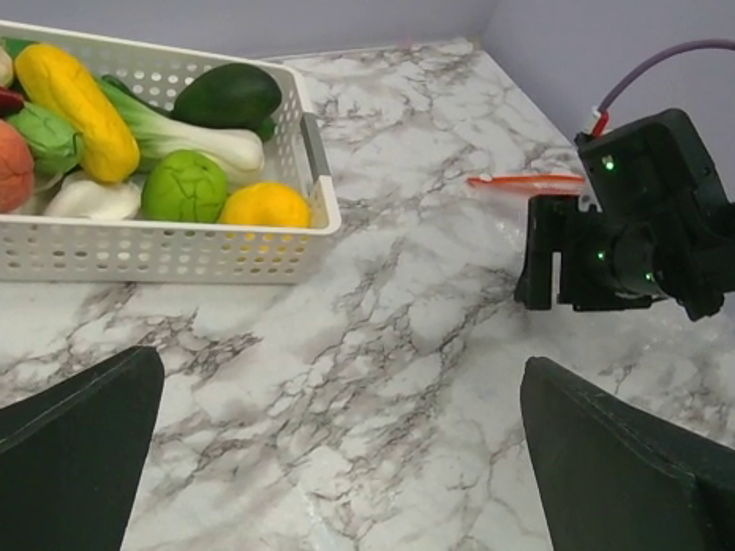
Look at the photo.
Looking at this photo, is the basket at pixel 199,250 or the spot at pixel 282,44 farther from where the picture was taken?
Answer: It would be the spot at pixel 282,44.
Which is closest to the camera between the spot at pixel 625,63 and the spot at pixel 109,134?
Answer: That would be the spot at pixel 109,134.
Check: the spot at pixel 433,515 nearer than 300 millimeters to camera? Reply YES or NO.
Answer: NO
